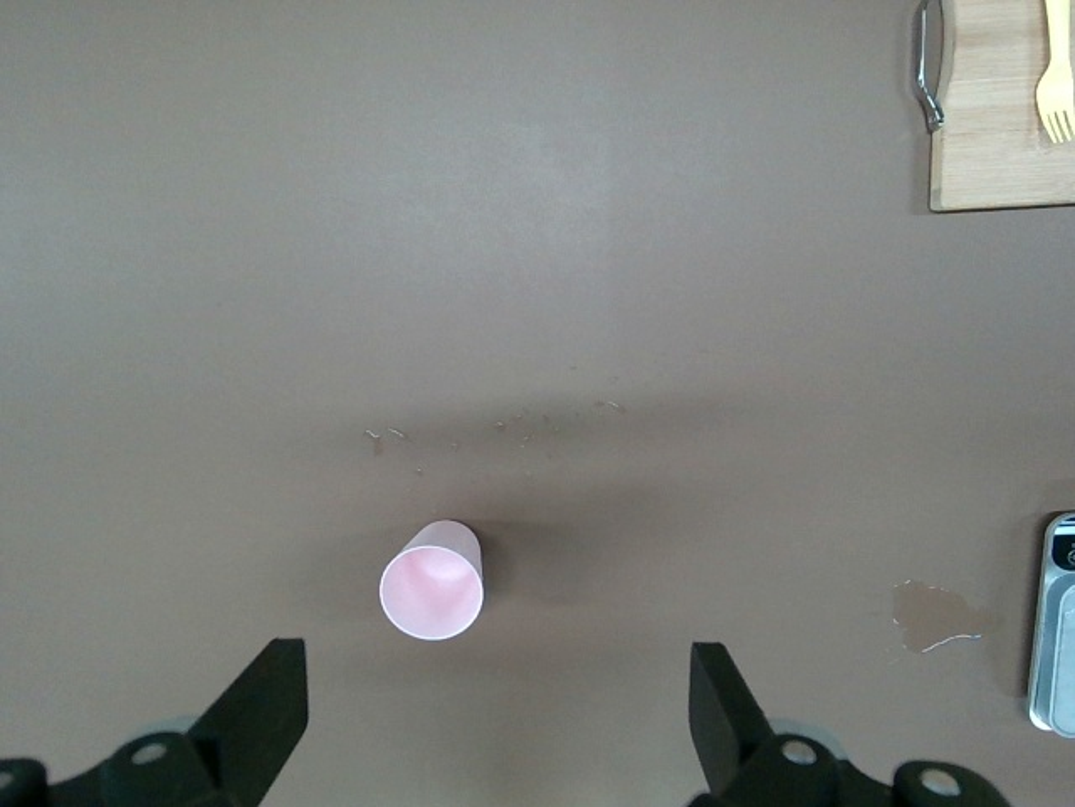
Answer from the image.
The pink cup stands 3 in high.
